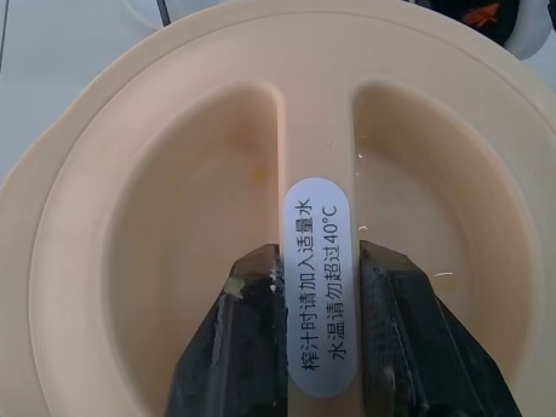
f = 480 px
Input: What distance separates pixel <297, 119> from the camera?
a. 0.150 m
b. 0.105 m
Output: b.
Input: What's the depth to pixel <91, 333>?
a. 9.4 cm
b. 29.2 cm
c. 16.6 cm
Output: a.
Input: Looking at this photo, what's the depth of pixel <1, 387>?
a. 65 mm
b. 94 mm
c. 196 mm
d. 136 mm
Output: b.
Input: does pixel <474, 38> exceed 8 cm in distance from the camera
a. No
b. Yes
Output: b.
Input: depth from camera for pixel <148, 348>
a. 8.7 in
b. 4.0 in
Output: b.
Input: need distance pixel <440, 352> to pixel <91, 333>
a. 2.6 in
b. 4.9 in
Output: a.
